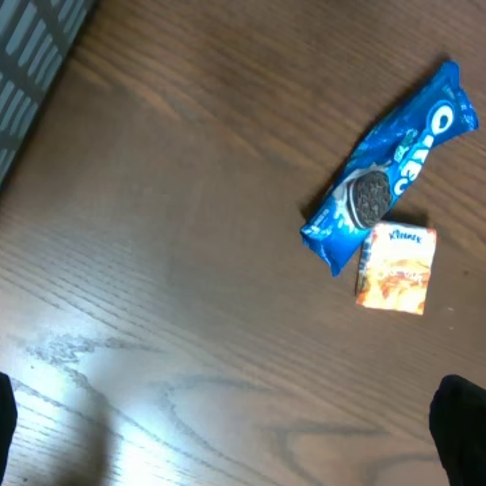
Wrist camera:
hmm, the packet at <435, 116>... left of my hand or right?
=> right
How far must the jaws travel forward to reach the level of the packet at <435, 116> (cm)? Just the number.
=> 27.7
